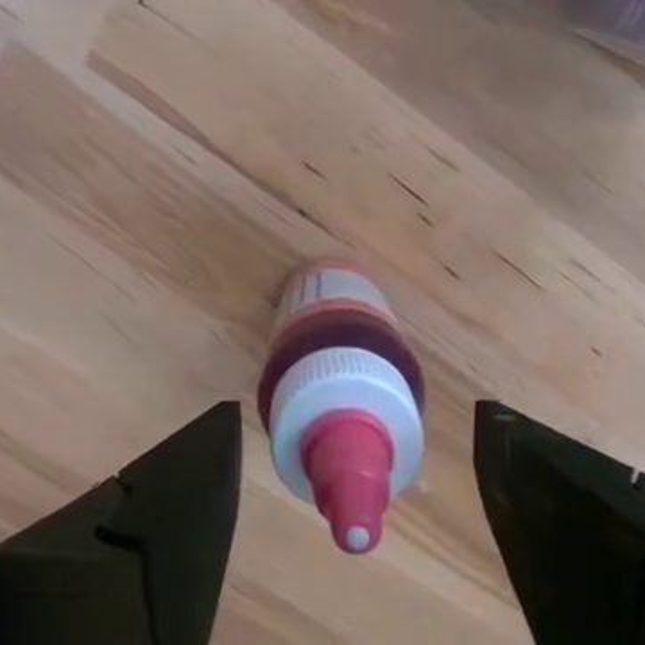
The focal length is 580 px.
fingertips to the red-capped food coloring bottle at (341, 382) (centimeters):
2.0
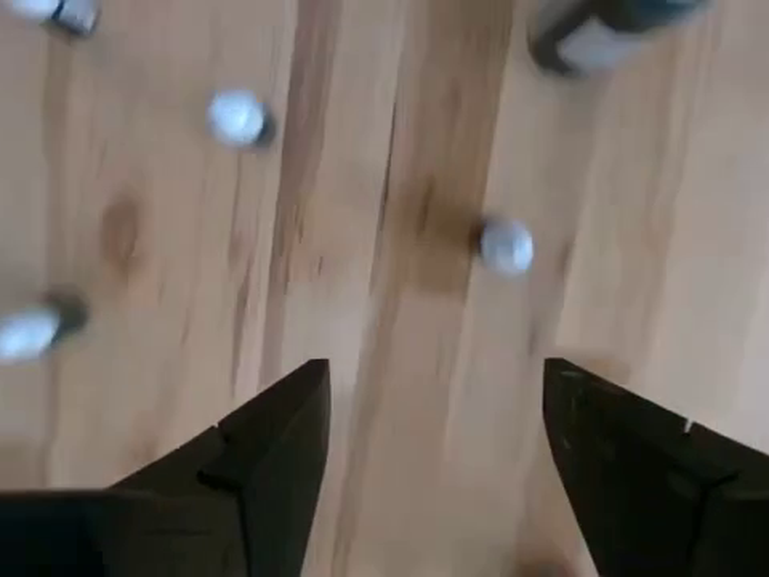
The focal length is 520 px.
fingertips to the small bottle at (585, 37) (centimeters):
13.6
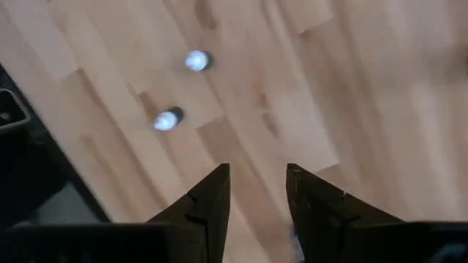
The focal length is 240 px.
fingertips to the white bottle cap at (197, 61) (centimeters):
14.1
